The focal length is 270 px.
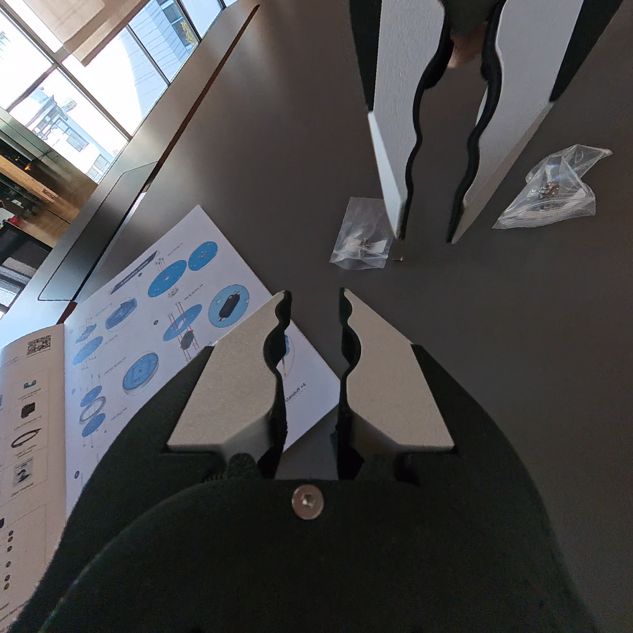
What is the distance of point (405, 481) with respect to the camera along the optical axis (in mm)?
62

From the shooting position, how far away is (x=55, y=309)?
0.34 meters

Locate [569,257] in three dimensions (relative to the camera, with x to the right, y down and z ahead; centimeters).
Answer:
(13.3, -3.1, 14.0)

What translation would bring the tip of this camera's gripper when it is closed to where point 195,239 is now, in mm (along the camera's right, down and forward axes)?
(-128, -68, 130)

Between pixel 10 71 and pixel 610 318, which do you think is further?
pixel 10 71

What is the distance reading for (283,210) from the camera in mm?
249

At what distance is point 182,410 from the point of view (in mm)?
72

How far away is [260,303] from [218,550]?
17.3 centimetres

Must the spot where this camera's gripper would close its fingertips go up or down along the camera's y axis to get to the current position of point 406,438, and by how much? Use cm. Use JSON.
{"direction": "down", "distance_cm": 4.4}

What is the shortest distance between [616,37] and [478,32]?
0.15m

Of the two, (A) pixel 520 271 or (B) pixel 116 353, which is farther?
(B) pixel 116 353

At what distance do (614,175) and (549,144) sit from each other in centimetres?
4.4

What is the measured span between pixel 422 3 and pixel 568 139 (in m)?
0.14

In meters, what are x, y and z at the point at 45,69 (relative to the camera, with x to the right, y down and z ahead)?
(-2.697, -2.467, 2.648)

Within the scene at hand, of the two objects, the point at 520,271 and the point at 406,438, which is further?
the point at 520,271

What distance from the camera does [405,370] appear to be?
0.275 feet

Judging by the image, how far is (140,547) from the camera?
0.04m

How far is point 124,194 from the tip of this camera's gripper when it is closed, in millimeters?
444

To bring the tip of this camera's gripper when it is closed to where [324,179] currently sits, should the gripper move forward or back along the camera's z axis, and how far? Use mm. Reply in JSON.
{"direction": "forward", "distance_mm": 93}

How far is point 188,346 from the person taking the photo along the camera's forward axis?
216 mm

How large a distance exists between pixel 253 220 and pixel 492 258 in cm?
20.4

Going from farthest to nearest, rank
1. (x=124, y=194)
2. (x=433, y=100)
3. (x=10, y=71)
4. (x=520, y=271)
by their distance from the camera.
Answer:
(x=10, y=71) > (x=124, y=194) > (x=433, y=100) > (x=520, y=271)

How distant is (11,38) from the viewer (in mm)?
2438

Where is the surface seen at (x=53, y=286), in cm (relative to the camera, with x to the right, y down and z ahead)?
(-36.5, -4.2, 36.8)

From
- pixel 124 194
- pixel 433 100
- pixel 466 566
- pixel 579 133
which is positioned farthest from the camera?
pixel 124 194

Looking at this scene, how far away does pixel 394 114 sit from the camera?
122mm

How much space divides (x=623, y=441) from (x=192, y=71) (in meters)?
0.86
